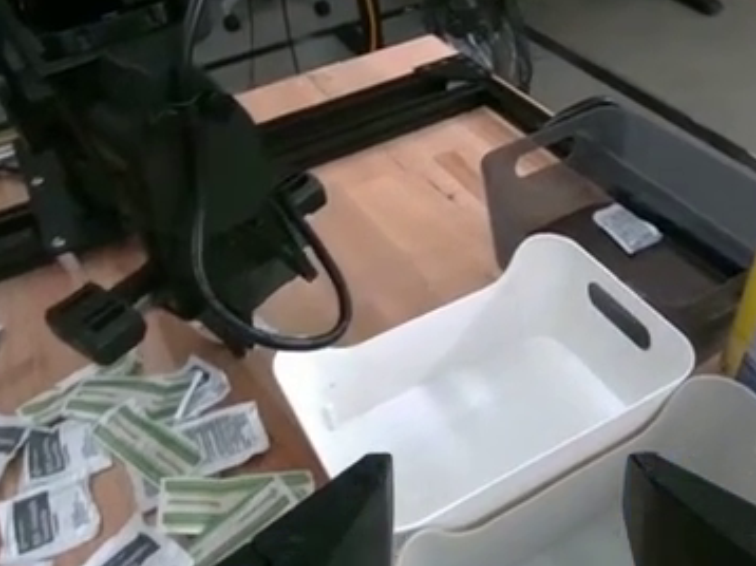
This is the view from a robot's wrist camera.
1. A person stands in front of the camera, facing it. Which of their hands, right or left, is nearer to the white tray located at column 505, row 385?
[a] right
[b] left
[b]
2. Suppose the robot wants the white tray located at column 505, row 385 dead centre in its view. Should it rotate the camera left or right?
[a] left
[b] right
[b]
